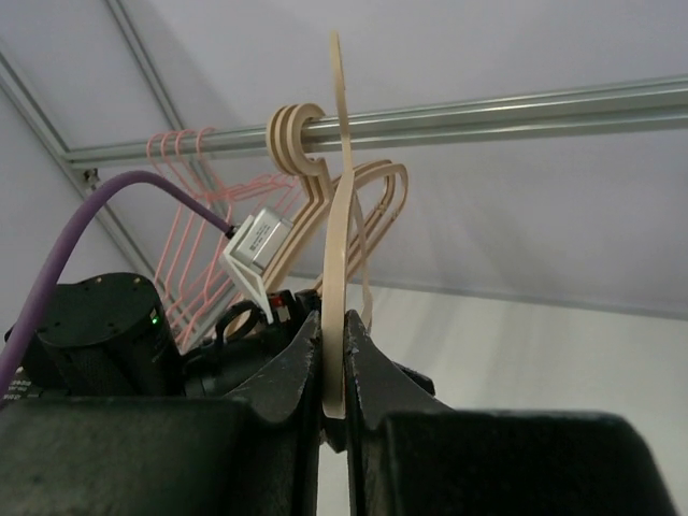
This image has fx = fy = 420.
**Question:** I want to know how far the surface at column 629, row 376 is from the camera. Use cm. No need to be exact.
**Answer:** 65

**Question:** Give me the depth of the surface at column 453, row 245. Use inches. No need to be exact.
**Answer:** 34

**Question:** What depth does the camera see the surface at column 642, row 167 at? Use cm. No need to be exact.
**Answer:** 62

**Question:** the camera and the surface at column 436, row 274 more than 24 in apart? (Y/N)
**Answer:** Y

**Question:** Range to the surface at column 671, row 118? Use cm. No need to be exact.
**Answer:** 30

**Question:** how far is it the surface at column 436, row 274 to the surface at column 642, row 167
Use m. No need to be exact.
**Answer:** 0.43

